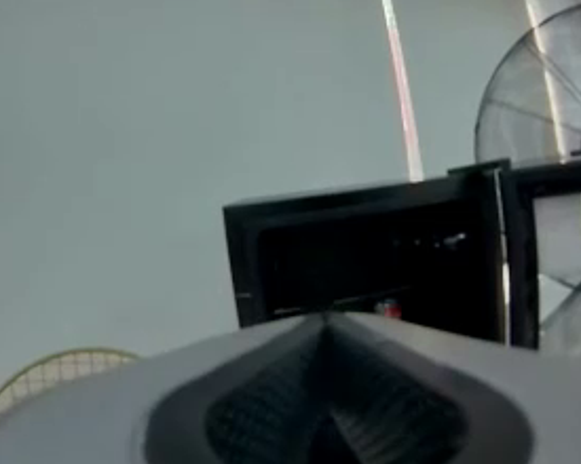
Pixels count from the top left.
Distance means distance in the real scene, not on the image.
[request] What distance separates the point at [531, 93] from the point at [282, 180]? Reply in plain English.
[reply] The segment joining the point at [531, 93] and the point at [282, 180] has a length of 804 millimeters.
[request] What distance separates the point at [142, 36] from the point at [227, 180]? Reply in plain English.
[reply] The segment joining the point at [142, 36] and the point at [227, 180] has a length of 546 millimeters.
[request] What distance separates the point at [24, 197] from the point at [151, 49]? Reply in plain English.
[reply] The segment joining the point at [24, 197] and the point at [151, 49] has a length of 590 millimeters.
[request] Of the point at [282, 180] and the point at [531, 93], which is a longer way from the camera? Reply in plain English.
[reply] Of the point at [282, 180] and the point at [531, 93], the one sitting further away is the point at [282, 180].
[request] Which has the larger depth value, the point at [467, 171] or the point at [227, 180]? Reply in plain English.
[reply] Of the pair the point at [467, 171] and the point at [227, 180], the one farther out is the point at [227, 180].
